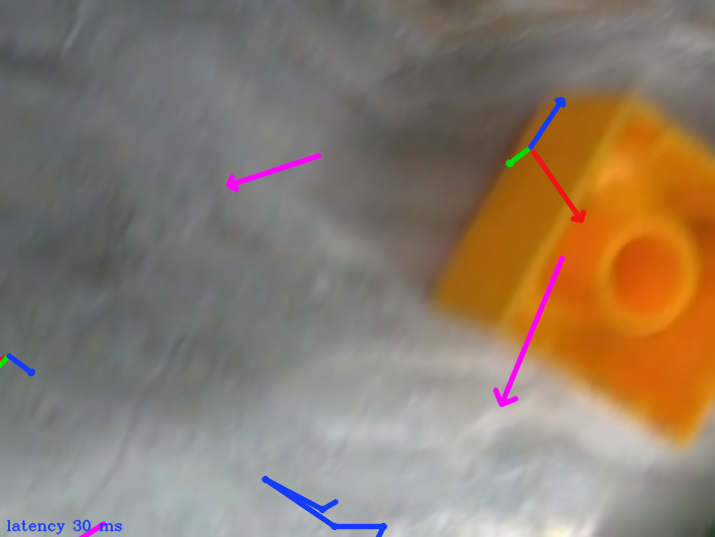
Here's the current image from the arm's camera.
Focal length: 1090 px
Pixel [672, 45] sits 15.4 centimetres from the camera.
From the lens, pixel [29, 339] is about 12.8 centimetres away.
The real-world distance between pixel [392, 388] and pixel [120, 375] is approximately 3.6 centimetres.
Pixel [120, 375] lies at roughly 13.3 centimetres from the camera.
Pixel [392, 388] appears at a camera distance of 14.6 centimetres.
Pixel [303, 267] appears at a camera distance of 13.9 centimetres.
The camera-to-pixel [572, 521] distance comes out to 15.9 centimetres.
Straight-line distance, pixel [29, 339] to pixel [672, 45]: 9.5 centimetres.
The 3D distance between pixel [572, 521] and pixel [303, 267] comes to 5.6 centimetres.
